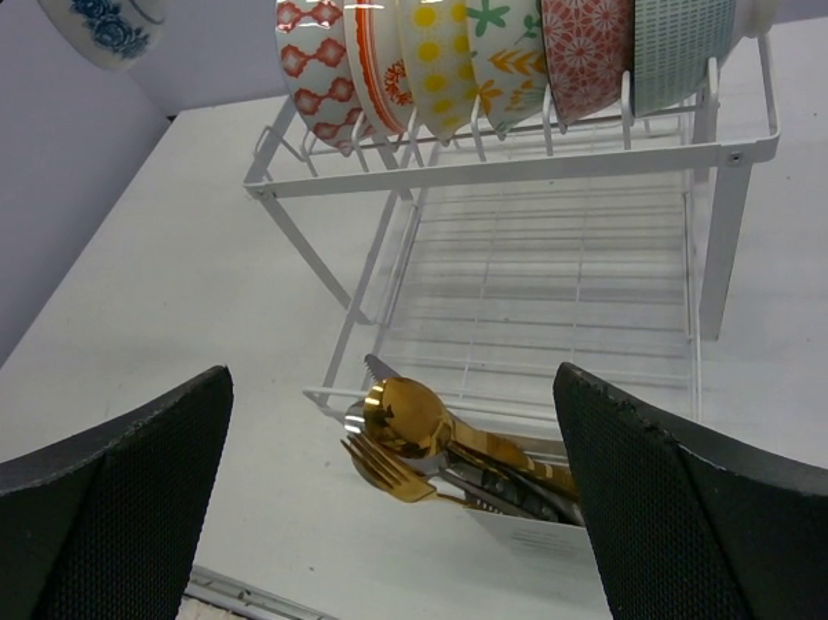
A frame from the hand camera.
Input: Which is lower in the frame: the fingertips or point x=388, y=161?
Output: The fingertips.
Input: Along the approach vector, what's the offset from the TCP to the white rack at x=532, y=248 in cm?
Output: ~31.3cm.
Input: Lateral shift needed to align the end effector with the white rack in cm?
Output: Right by 13.8cm.
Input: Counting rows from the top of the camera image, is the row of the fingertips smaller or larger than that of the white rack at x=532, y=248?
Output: Larger.
